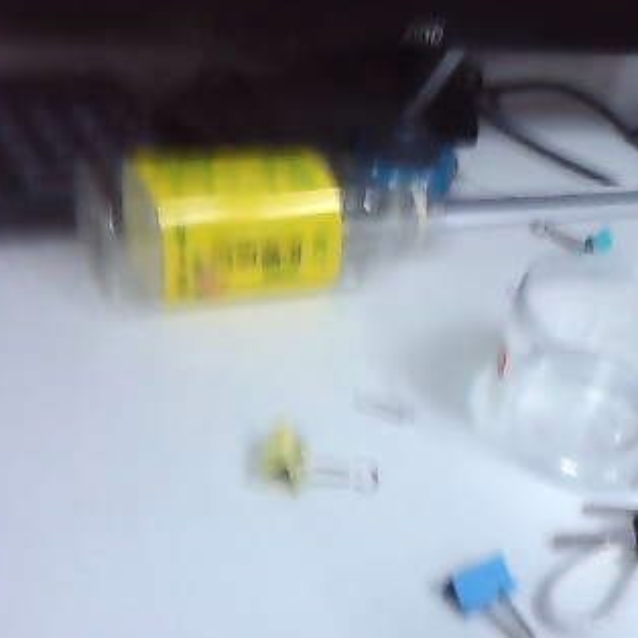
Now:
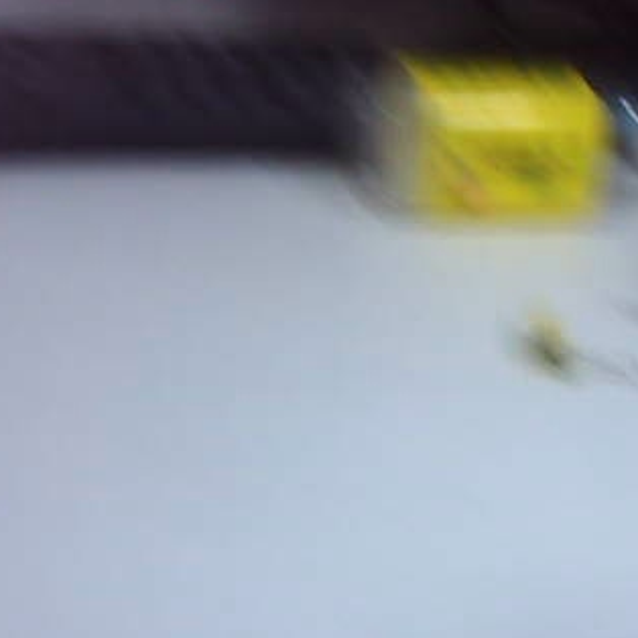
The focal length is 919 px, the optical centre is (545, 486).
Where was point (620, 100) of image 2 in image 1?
[362, 163]
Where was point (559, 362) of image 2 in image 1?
[290, 474]
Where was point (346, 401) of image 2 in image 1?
[77, 547]
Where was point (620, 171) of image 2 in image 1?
[366, 231]
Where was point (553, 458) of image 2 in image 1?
[277, 589]
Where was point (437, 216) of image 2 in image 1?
[178, 298]
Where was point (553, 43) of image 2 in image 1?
[300, 81]
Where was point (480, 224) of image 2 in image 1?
[222, 304]
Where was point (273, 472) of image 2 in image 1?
out of view
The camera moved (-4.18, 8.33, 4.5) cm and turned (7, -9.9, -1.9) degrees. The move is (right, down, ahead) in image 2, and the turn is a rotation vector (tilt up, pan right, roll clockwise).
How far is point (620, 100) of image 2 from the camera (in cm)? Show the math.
In image 1: (362, 163)
Lens distortion: small
Corrected for the turn = (362, 163) rotated by (-7, 9.9, 1.9) degrees = (535, 286)
Disparity in y = 286 - 100 = 186 px
Pixels from centre = 286 - 486 = -200 px
Depth = (focal length * move down - pixels from centre * move ahead) / disparity = (919 * 8.33 - (-200) * 4.5) / 186 = (7655.27 - (-900)) / 186 = 8555.27 / 186 = 46.0 cm
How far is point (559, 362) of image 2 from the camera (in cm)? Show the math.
In image 1: (290, 474)
Lens distortion: small
Corrected for the turn = (290, 474) rotated by (-7, 9.9, 1.9) degrees = (453, 580)
Disparity in y = 580 - 362 = 218 px
Pixels from centre = 580 - 486 = 94 px
Depth = (focal length * move down - pixels from centre * move ahead) / disparity = (919 * 8.33 - 94 * 4.5) / 218 = (7655.27 - 423) / 218 = 7232.27 / 218 = 33.2 cm
